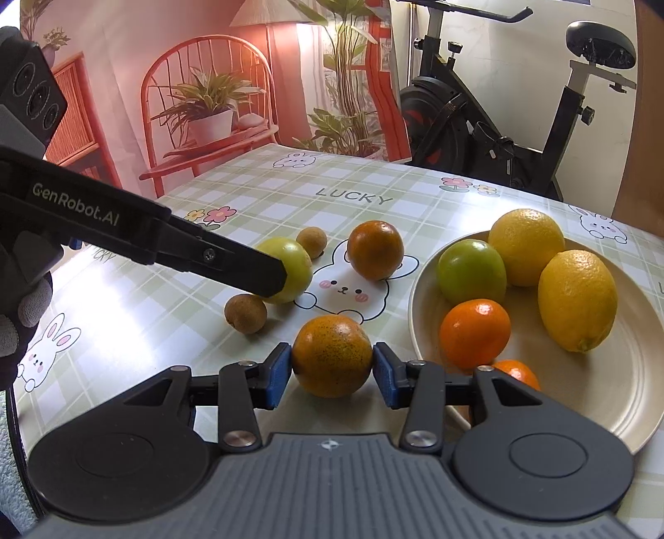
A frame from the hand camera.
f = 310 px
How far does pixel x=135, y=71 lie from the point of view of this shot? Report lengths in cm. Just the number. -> 57.0
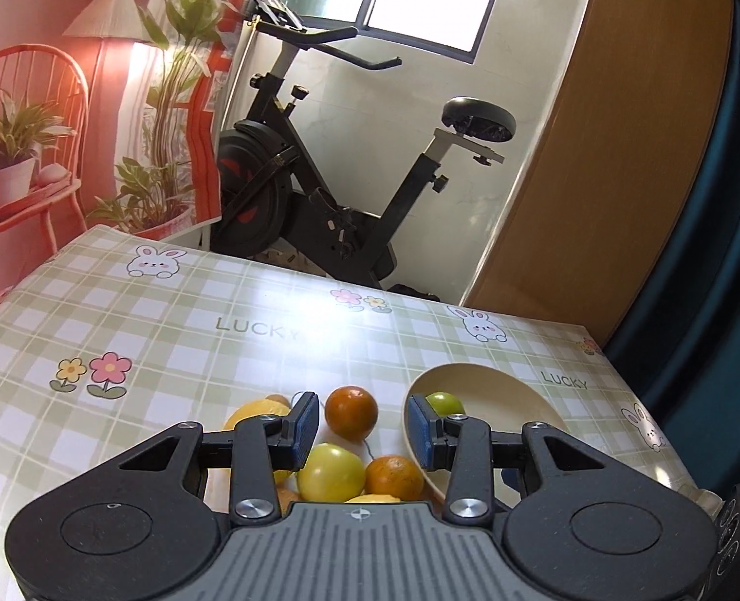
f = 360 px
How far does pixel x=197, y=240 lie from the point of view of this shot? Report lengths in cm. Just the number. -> 120.1
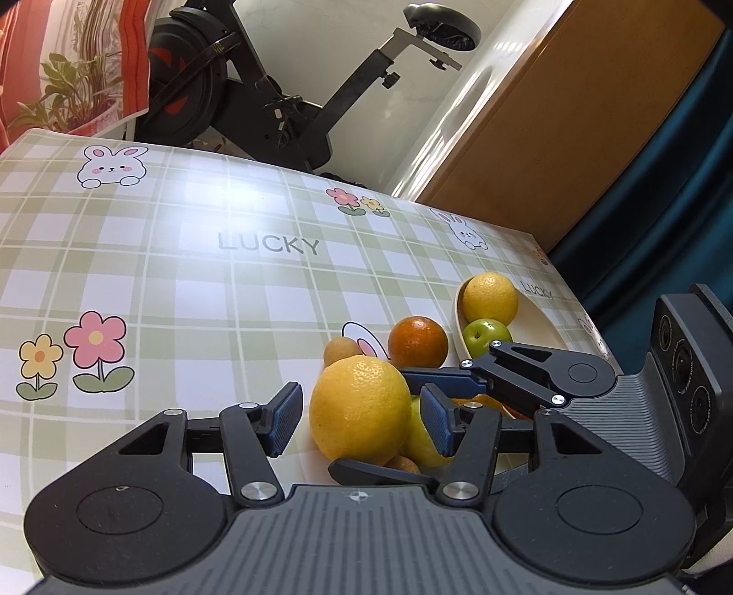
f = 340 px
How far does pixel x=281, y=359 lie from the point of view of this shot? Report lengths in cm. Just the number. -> 21.2
